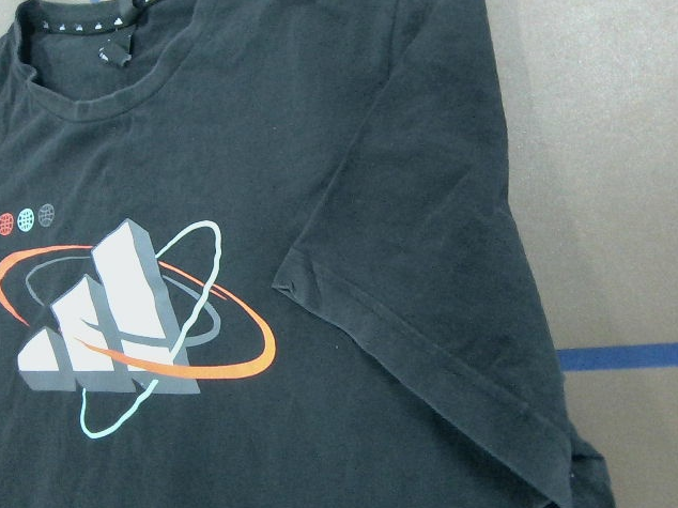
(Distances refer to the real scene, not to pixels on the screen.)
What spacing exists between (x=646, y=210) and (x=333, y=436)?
18.6 cm

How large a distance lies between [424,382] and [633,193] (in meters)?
0.127

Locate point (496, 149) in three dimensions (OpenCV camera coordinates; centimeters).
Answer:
(7.5, -5.0, 23.6)

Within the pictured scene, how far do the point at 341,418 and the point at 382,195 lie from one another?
120 millimetres

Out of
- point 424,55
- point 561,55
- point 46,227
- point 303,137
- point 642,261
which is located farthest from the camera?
point 46,227

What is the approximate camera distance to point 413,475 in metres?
0.241

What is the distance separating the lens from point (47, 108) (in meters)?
0.375

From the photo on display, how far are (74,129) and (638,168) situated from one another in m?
0.363

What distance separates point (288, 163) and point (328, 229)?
0.052 m

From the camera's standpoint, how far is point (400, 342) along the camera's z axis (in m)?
0.236

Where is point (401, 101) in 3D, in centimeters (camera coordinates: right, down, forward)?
(3.3, -8.2, 26.4)

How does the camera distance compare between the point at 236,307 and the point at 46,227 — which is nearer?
the point at 236,307

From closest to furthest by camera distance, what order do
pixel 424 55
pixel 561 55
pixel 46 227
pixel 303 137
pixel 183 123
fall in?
pixel 561 55
pixel 424 55
pixel 303 137
pixel 183 123
pixel 46 227

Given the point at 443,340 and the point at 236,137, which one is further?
the point at 236,137

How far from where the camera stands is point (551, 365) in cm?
19.9

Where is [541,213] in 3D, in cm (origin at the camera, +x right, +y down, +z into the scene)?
(9.7, -2.0, 23.7)

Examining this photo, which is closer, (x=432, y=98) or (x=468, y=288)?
(x=468, y=288)

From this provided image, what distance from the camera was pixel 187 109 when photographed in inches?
12.87

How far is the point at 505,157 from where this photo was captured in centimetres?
23.5

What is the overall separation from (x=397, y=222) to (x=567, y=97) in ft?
0.333

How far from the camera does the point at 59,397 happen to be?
34.3cm

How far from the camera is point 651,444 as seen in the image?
0.208m

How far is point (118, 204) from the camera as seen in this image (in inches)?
13.46
